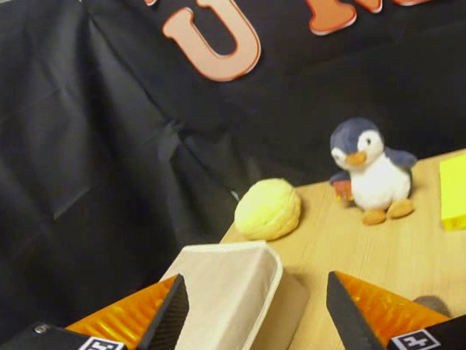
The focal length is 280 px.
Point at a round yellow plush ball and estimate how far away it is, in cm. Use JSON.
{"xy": [267, 208], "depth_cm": 60.0}
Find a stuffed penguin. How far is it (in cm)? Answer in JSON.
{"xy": [374, 171], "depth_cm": 46.8}
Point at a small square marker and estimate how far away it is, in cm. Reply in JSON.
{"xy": [414, 341], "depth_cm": 6.2}
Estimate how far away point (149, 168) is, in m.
1.029
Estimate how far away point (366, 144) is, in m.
0.450
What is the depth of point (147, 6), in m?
0.791
